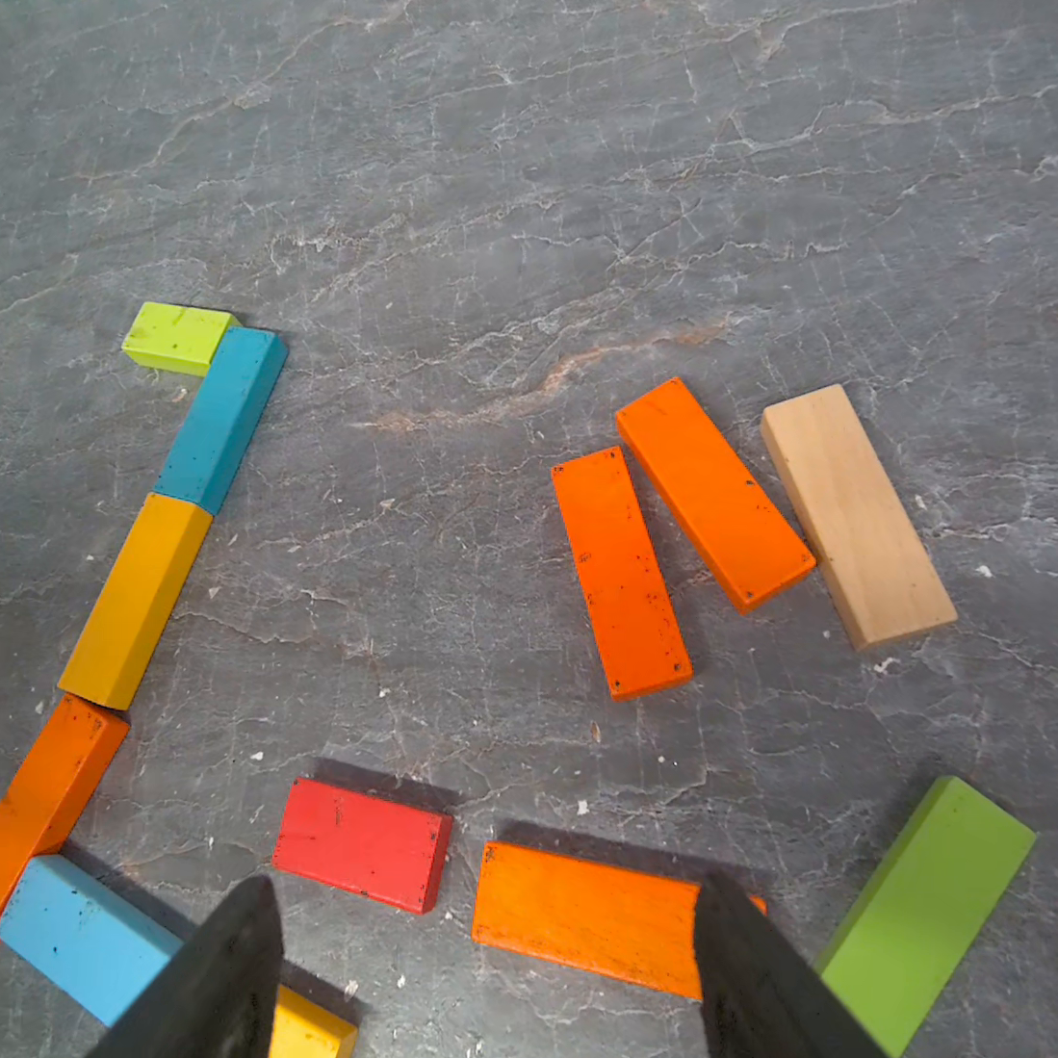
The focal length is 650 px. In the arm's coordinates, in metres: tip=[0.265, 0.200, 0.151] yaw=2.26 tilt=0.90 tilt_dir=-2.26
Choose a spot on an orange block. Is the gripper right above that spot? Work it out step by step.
Orange block: pixel (585, 921)
Spot straight below the gripper: (585, 896)
Error right in the picture ≈ -0.001 m
Error up in the picture ≈ -0.007 m
Picture right, in the arm's axes = (cos(yaw), sin(yaw)) = (cos(2.26), sin(2.26)) = (-0.636, 0.772)
Picture up, in the arm's axes = (-sin(yaw), cos(yaw)) = (-0.772, -0.636)
Move = error right × picture right + error up × picture up = -0.001 × (-0.636, 0.772) + (-0.007) × (-0.772, -0.636) = (0.006, 0.004) m
New position = tip + move = (0.265, 0.200) + (0.006, 0.004) = (0.271, 0.204) m
Distance to move = √(0.006² + 0.004²) = 0.007 m
Lined up (within 0.02 m)? 0.007 < 0.02, so yes
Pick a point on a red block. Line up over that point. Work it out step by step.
Red block: pixel (359, 844)
Spot straight below the gripper: (585, 896)
Error right in the picture ≈ -0.079 m
Error up in the picture ≈ 0.014 m
Picture right, in the arm's axes = (cos(yaw), sin(yaw)) = (cos(2.26), sin(2.26)) = (-0.636, 0.772)
Picture up, in the arm's axes = (-sin(yaw), cos(yaw)) = (-0.772, -0.636)
Move = error right × picture right + error up × picture up = -0.079 × (-0.636, 0.772) + 0.014 × (-0.772, -0.636) = (0.039, -0.070) m
New position = tip + move = (0.265, 0.200) + (0.039, -0.070) = (0.304, 0.130) m
Distance to move = √(0.039² + (-0.070)²) = 0.080 m
Lined up before the move (within 0.02 m)? 0.080 ≥ 0.02, so no
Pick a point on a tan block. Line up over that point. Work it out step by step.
Tan block: pixel (852, 515)
Spot straight below the gripper: (585, 896)
Error right in the picture ≈ 0.101 m
Error up in the picture ≈ 0.115 m
Picture right, in the arm's axes = (cos(yaw), sin(yaw)) = (cos(2.26), sin(2.26)) = (-0.636, 0.772)
Picture up, in the arm's axes = (-sin(yaw), cos(yaw)) = (-0.772, -0.636)
Move = error right × picture right + error up × picture up = 0.101 × (-0.636, 0.772) + 0.115 × (-0.772, -0.636) = (-0.153, 0.005) m
New position = tip + move = (0.265, 0.200) + (-0.153, 0.005) = (0.112, 0.205) m
Distance to move = √((-0.153)² + 0.005²) = 0.153 m
Lined up before the move (within 0.02 m)? 0.153 ≥ 0.02, so no
